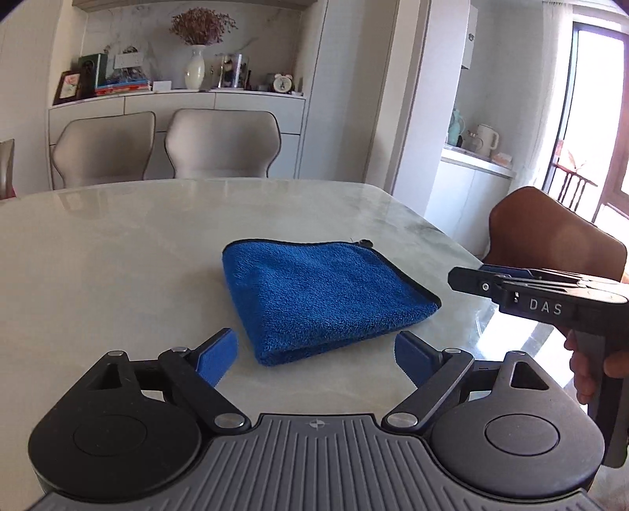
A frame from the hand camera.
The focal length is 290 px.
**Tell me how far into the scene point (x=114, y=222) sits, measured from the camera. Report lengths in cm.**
34.4cm

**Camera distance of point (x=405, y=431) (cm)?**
5.7cm

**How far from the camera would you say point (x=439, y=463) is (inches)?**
1.8in

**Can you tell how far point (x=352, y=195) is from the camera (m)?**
0.591m

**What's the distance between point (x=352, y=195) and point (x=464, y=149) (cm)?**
164.4cm

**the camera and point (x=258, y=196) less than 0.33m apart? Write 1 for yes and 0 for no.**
0

